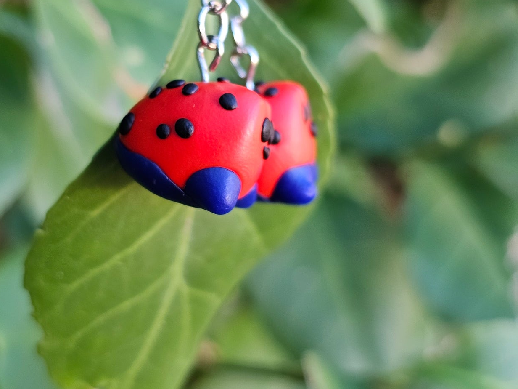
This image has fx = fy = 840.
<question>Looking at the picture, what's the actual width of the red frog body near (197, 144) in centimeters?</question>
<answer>Roughly 1.3 centimetres.</answer>
